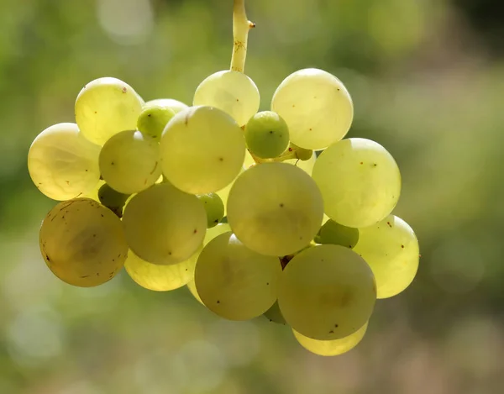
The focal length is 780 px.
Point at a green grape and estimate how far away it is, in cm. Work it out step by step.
Pixel: (327, 292)
Edges: (278, 303), (374, 281)
Span in the image = √((374 − 278)² + (303 − 281)²) = 98 px
True span ≈ 1.6 cm
Depth = focal length × true span ÷ span in the image = 780 × 1.6 ÷ 98 = 12.7 cm
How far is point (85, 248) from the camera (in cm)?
13.2
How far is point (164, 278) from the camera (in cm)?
14.4
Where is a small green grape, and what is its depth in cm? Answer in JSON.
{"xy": [267, 134], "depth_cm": 13.0}
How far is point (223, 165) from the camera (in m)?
0.125
